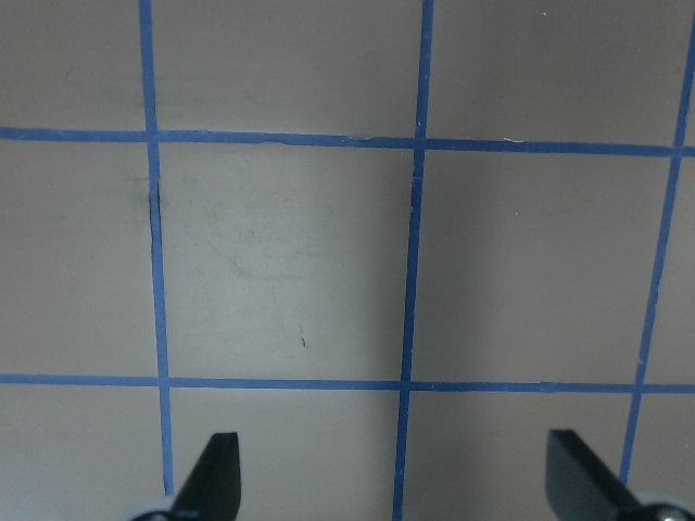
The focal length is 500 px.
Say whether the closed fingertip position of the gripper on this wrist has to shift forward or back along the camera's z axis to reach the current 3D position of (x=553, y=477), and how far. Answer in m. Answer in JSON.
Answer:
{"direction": "back", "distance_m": 0.019}

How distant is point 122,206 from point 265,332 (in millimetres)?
177

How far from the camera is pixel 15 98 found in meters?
0.439

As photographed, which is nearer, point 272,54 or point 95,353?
point 272,54

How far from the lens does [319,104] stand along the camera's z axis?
0.448 meters

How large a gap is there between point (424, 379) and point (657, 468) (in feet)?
0.907

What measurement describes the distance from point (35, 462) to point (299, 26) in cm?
50.4

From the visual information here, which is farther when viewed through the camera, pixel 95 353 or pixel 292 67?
pixel 95 353

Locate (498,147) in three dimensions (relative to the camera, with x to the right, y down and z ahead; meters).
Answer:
(0.134, -0.103, 0.460)

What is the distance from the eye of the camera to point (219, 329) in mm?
489

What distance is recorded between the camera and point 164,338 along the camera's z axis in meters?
0.489

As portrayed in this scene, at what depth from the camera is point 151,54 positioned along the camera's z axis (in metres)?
0.435

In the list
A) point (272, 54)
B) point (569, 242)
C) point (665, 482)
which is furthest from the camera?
point (665, 482)

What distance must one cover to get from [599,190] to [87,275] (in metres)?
0.489

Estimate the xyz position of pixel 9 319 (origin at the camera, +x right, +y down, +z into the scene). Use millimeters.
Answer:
(-330, 58, 481)

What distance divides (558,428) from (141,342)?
1.416 feet

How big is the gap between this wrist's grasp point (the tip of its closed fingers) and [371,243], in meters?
0.324

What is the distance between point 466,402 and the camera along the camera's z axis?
1.682ft

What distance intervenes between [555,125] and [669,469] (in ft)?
1.277

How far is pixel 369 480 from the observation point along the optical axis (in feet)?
1.734

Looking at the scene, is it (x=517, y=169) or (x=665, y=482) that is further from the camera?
(x=665, y=482)

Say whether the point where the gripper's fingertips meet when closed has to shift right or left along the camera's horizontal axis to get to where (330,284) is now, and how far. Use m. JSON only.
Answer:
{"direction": "left", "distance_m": 0.033}

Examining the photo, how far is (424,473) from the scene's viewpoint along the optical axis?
1.735 feet

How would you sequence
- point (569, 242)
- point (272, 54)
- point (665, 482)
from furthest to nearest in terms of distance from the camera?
point (665, 482)
point (569, 242)
point (272, 54)

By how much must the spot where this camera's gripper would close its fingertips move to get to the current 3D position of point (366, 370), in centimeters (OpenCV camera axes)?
(0.2, 5.3, 34.2)

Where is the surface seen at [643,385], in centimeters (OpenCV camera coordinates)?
(29.9, 13.0, 51.4)

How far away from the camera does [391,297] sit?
48.7 cm
